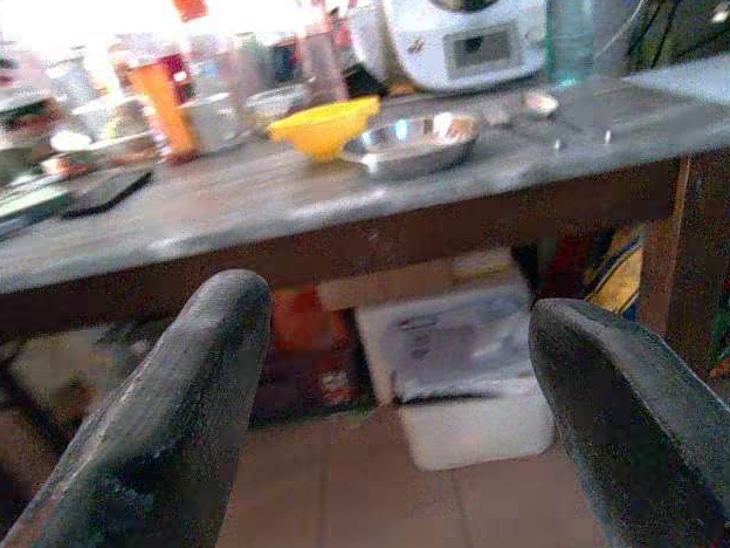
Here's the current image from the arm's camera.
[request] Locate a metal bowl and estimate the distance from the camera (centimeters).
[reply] column 418, row 138, 57.0 cm
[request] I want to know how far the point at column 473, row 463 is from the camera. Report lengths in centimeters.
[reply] 102.0 cm
